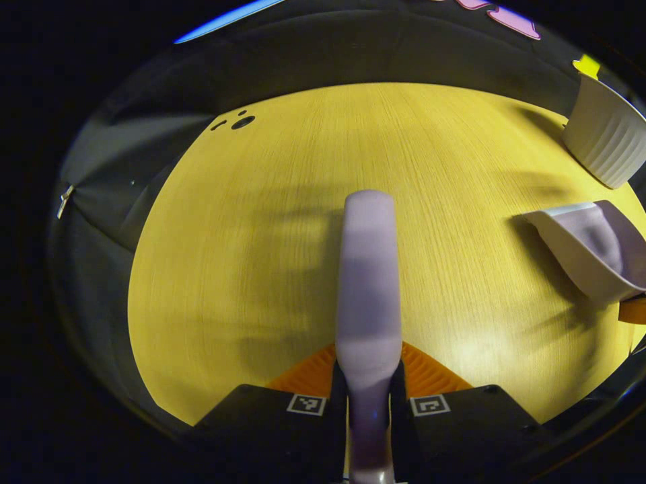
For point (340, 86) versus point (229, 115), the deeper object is point (229, 115).
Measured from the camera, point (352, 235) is 125 mm away.
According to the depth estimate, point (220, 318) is 180 mm from the camera.
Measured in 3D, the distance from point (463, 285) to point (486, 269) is 29 mm.
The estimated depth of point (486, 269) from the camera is 143 mm.
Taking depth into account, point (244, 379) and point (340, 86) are 568 mm apart.
